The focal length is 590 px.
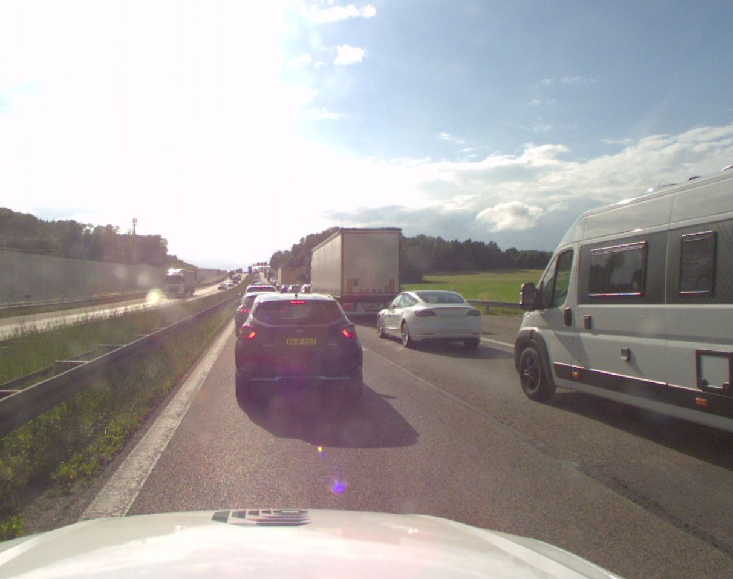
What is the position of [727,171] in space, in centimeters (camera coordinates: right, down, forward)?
(280, -94, 540)

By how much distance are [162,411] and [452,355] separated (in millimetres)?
7982

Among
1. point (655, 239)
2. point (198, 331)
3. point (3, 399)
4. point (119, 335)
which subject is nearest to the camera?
point (3, 399)

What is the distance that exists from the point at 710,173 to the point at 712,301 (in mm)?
1087

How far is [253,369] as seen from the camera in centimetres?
735

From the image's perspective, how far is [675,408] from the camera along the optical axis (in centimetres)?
589

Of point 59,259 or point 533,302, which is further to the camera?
point 59,259

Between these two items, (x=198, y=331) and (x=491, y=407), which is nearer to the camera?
(x=491, y=407)

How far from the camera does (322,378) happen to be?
745 centimetres

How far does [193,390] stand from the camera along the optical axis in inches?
334

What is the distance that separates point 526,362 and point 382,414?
2.46m

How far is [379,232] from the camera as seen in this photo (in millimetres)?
25659

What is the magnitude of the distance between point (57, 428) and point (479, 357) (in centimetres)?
964

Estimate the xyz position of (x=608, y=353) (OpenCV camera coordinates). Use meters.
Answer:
(2.43, 0.66, 6.79)

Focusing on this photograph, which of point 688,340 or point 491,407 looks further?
point 491,407

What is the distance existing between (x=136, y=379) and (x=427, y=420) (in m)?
3.95

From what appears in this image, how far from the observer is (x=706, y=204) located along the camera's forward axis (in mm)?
5534

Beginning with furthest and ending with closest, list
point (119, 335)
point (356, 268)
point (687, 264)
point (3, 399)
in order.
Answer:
point (356, 268), point (119, 335), point (687, 264), point (3, 399)

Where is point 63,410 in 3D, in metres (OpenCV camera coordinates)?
(-3.26, 1.28, 5.77)

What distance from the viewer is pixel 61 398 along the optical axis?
207 inches

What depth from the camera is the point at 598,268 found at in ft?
23.0

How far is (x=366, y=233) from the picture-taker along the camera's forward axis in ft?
84.2

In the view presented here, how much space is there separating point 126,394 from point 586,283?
18.0 ft
